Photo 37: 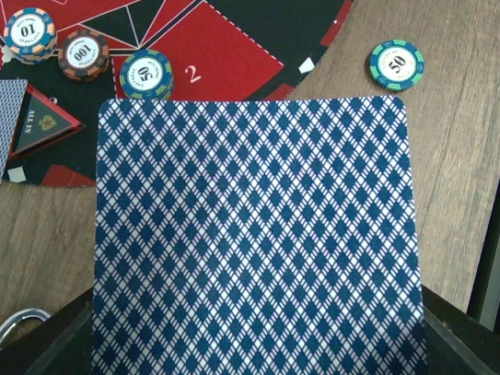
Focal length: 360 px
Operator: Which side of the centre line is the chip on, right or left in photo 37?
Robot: Right.
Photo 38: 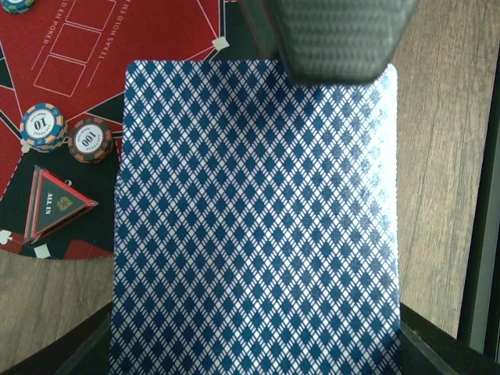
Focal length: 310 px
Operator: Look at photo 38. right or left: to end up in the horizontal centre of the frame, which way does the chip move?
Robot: Right.
